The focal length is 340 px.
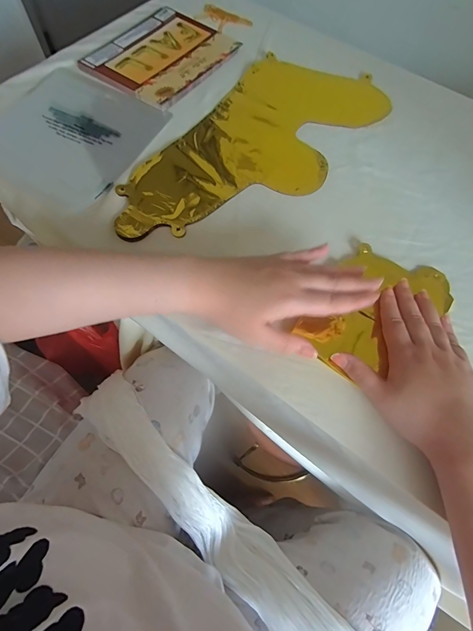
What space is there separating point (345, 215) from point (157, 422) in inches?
14.71

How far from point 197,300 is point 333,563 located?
43.9cm

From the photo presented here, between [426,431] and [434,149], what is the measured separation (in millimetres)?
405

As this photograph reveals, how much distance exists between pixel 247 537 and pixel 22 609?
0.322 m

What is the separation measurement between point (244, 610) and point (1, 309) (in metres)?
0.468

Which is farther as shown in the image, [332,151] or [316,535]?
[316,535]

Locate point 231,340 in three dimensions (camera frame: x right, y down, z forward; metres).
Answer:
(-0.005, 0.026, 0.342)

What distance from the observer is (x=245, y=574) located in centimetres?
45.4

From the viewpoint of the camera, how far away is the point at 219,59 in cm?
53.2

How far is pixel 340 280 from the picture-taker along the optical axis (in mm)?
315

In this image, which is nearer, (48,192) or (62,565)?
(62,565)

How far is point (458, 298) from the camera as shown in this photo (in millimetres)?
377

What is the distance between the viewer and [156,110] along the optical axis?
1.576 feet

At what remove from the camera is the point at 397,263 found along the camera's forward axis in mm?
389

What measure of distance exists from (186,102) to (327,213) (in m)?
0.275

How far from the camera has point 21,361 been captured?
0.669 metres

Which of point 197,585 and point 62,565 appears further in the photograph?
point 197,585

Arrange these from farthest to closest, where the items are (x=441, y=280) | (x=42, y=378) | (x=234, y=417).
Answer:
(x=234, y=417), (x=42, y=378), (x=441, y=280)

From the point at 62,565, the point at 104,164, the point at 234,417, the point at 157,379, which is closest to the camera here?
the point at 62,565

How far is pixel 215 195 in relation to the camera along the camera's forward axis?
0.421m

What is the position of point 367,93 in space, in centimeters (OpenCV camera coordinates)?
(19.7, -33.3, 50.8)

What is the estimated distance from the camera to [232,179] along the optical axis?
0.431 metres

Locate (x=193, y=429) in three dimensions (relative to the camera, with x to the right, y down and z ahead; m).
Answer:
(-0.066, 0.176, 0.520)
